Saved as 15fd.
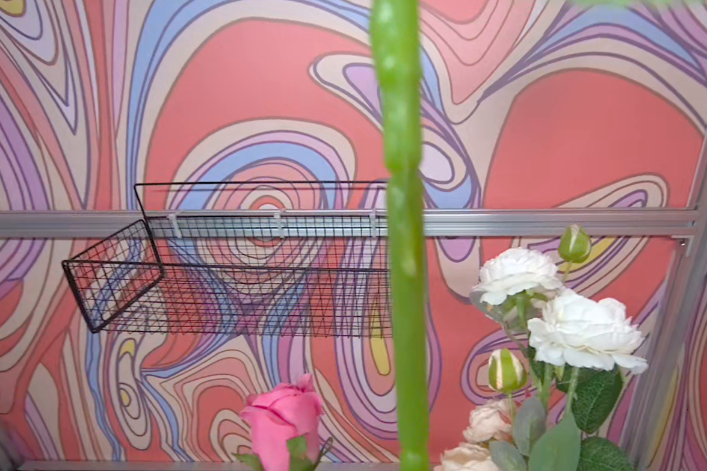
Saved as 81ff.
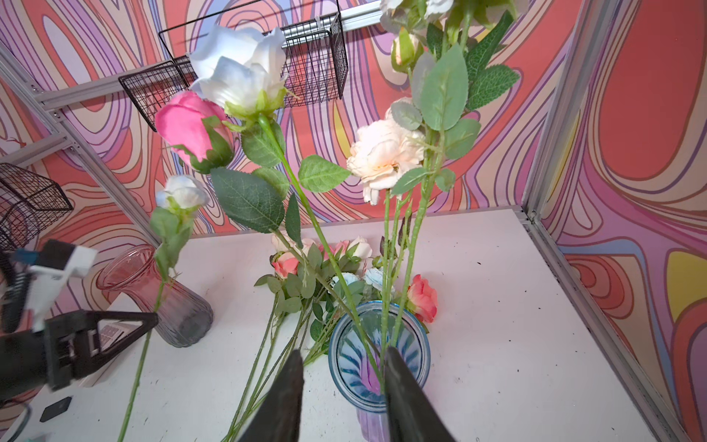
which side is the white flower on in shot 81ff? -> left
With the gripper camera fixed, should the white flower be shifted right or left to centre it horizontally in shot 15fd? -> left
